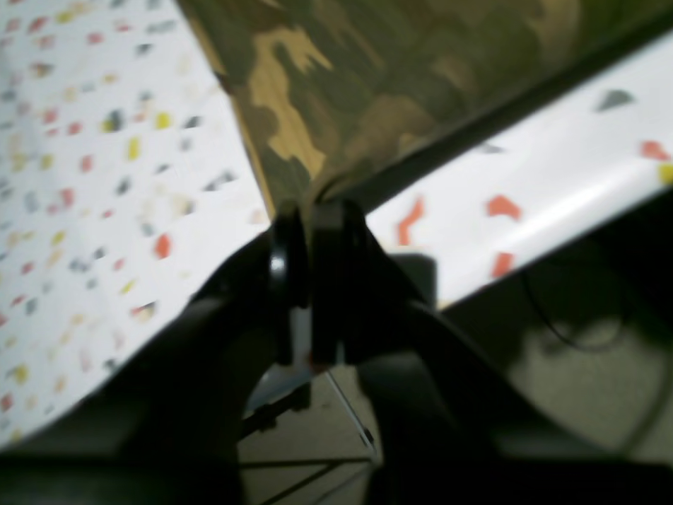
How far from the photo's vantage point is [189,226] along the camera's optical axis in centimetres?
18.3

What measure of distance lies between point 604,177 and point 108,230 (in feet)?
0.732

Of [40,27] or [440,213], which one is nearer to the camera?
[440,213]

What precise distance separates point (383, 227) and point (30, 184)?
0.763ft

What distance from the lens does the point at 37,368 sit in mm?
222

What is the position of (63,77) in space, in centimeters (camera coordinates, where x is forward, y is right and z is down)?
(23.0, -17.0, -10.9)

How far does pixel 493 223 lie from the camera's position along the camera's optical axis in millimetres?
134

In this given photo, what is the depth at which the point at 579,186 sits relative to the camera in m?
0.125

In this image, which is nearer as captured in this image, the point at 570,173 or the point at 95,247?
the point at 570,173

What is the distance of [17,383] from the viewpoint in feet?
0.751

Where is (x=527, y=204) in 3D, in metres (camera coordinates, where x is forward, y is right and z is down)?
(0.130, 0.063, -0.016)

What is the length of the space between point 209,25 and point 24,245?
17.8 cm

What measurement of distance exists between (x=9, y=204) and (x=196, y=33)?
0.565ft

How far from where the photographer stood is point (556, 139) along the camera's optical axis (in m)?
0.128

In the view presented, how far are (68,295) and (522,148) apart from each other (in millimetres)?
239

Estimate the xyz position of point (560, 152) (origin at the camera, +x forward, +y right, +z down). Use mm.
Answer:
(127, 72, -32)

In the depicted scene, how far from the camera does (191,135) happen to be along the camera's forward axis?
0.613 feet

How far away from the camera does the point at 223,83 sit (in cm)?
18.2

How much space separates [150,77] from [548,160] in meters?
0.194

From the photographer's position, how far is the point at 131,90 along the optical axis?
20.5 centimetres

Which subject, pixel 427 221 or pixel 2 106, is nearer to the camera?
pixel 427 221
